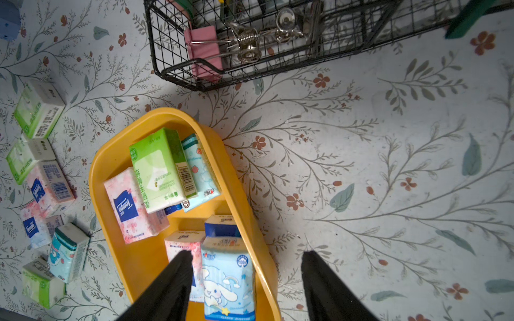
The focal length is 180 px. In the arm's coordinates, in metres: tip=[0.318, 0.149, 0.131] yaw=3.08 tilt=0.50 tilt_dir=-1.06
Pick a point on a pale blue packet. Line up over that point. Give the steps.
Pale blue packet: at (206, 183)
Where the gripper would land: (280, 196)
Gap right in the picture ≈ -0.083 m
Gap up in the picture ≈ 0.017 m
Picture right, in the arm's axes = (cos(yaw), sin(yaw)) = (cos(3.08), sin(3.08)) = (-0.998, 0.062)
Picture up, in the arm's axes = (-sin(yaw), cos(yaw)) = (-0.062, -0.998)
Move = gap right × picture right + gap up × picture up = -0.083 × (-0.998, 0.062) + 0.017 × (-0.062, -0.998) = (0.082, -0.022) m
New position = tip + move = (0.318, 0.149) + (0.082, -0.022) = (0.400, 0.127) m
Distance to move = √(0.082² + (-0.022)²) = 0.085 m
Lined up before the move (within 0.02 m)? 0.085 ≥ 0.02, so no
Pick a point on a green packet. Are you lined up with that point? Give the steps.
Green packet: at (161, 168)
Where the gripper would land: (280, 196)
Gap right in the picture ≈ -0.115 m
Gap up in the picture ≈ 0.035 m
Picture right, in the arm's axes = (cos(yaw), sin(yaw)) = (cos(3.08), sin(3.08)) = (-0.998, 0.062)
Picture up, in the arm's axes = (-sin(yaw), cos(yaw)) = (-0.062, -0.998)
Move = gap right × picture right + gap up × picture up = -0.115 × (-0.998, 0.062) + 0.035 × (-0.062, -0.998) = (0.113, -0.042) m
New position = tip + move = (0.318, 0.149) + (0.113, -0.042) = (0.431, 0.107) m
Distance to move = √(0.113² + (-0.042)²) = 0.121 m
Lined up (within 0.02 m)? 0.121 ≥ 0.02, so no
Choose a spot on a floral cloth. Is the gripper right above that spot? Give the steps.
Floral cloth: at (370, 143)
Where the gripper would land: (280, 196)
Gap right in the picture ≈ 0.091 m
Gap up in the picture ≈ 0.060 m
Picture right, in the arm's axes = (cos(yaw), sin(yaw)) = (cos(3.08), sin(3.08)) = (-0.998, 0.062)
Picture up, in the arm's axes = (-sin(yaw), cos(yaw)) = (-0.062, -0.998)
Move = gap right × picture right + gap up × picture up = 0.091 × (-0.998, 0.062) + 0.060 × (-0.062, -0.998) = (-0.095, -0.054) m
New position = tip + move = (0.318, 0.149) + (-0.095, -0.054) = (0.223, 0.095) m
Distance to move = √((-0.095)² + (-0.054)²) = 0.109 m
Lined up (within 0.02 m)? 0.109 ≥ 0.02, so no
